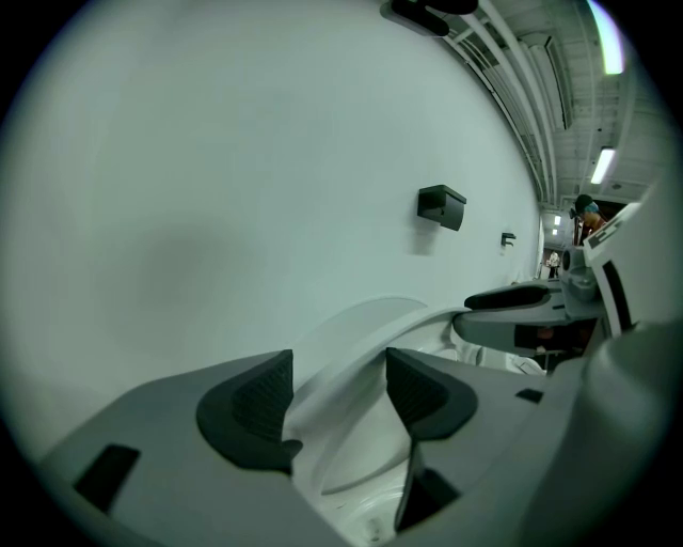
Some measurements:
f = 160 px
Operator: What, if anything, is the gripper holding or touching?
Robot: The gripper appears to have its jaws around the curved rim of a white, glossy fixture that resembles a toilet or urinal.
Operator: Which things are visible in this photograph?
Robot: The photograph shows grey gripper jaws with black pads, a white curved fixture, a pale wall with dark fittings, ceiling pipes, lights, and people in the background.
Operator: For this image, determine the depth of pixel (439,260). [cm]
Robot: 62.0 centimetres
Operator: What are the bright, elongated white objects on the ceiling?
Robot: Ceiling lights
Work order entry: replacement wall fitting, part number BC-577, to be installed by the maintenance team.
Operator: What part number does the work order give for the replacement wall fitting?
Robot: The work order gives the part number as BC-577.
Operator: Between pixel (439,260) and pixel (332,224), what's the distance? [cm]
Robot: 49.7 centimetres
